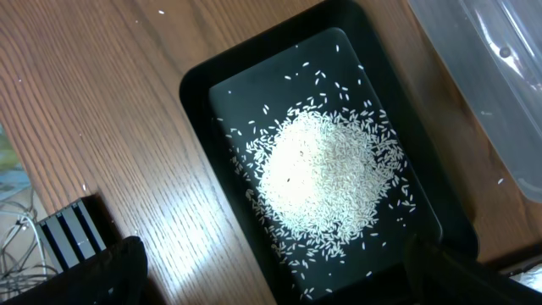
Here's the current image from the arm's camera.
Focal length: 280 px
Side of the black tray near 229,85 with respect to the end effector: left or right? left
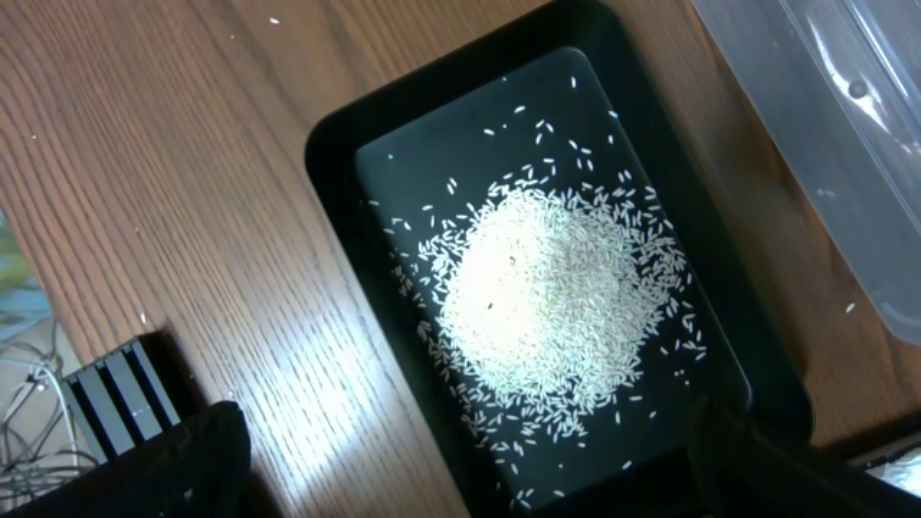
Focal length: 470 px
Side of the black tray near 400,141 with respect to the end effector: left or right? left
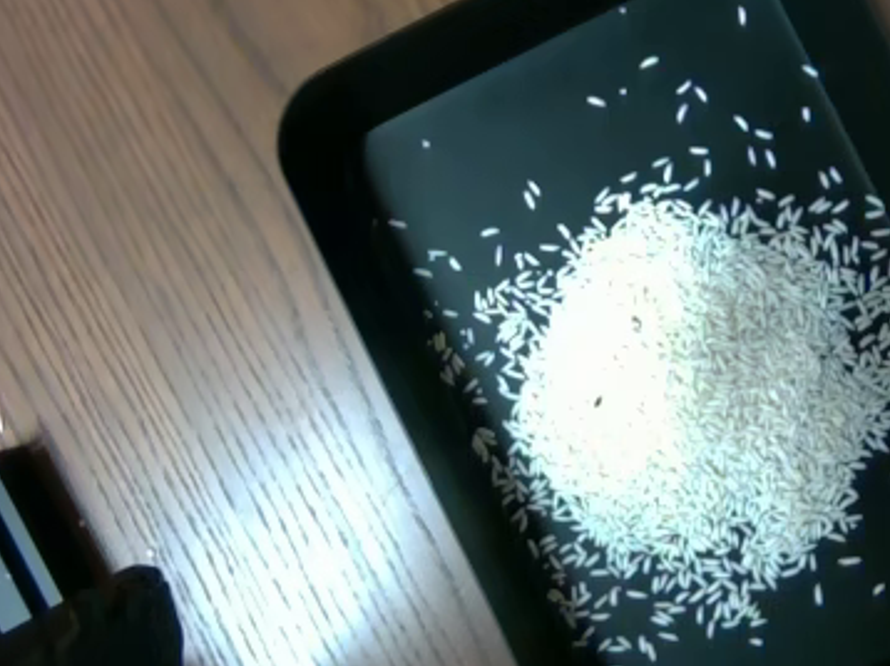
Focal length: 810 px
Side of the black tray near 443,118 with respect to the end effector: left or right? left
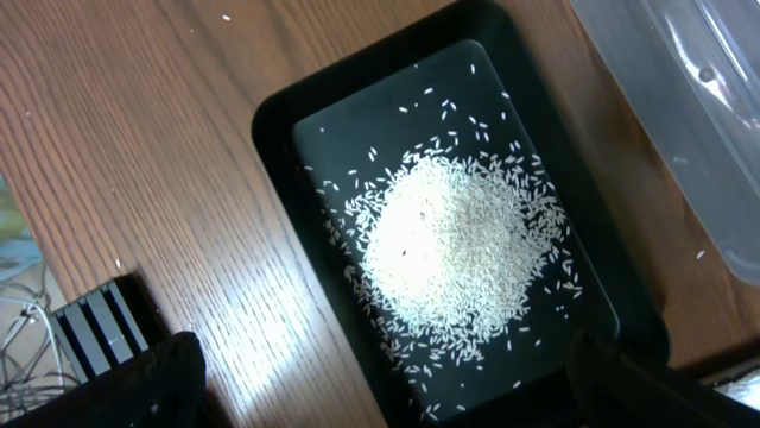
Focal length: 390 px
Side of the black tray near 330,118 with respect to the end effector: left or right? left
